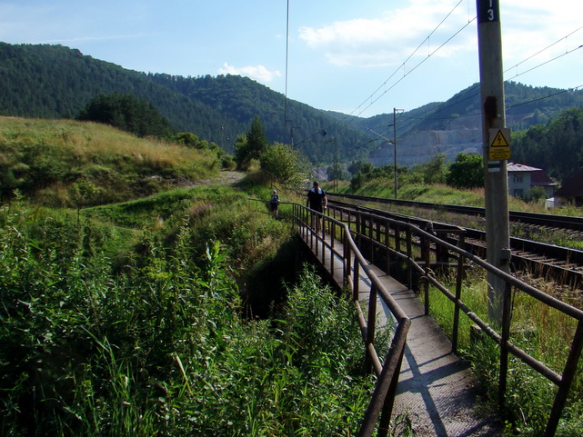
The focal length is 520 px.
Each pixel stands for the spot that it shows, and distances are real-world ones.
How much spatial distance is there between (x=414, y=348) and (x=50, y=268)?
370 centimetres

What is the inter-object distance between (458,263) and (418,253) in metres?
7.89

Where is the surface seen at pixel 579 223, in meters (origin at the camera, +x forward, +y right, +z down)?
(17.86, 9.90, 0.15)

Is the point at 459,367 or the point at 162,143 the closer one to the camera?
the point at 459,367

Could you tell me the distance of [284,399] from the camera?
3.71 meters

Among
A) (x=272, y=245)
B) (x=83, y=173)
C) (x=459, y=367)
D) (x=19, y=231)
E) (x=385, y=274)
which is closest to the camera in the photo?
(x=459, y=367)

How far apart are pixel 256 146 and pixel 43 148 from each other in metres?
16.6

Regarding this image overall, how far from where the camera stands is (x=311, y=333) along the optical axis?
16.7 ft

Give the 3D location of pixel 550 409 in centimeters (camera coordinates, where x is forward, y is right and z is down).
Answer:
(357, 177, 130)

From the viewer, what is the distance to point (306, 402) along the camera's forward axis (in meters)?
3.56

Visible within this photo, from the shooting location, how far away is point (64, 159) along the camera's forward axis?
3632cm

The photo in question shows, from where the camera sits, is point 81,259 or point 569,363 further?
point 81,259

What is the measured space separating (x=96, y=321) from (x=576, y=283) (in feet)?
24.0

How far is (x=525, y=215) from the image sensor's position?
21405mm

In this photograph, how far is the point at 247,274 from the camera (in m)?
15.6

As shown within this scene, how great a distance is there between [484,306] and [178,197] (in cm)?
2488

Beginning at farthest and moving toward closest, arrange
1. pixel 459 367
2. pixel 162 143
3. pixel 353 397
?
pixel 162 143 > pixel 459 367 > pixel 353 397

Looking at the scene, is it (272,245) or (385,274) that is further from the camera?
(272,245)

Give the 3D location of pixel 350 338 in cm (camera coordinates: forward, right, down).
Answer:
(500, 57, 115)

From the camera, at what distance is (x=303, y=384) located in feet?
13.6

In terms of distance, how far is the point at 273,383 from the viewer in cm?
376

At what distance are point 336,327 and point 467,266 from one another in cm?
505

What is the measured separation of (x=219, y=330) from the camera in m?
4.31
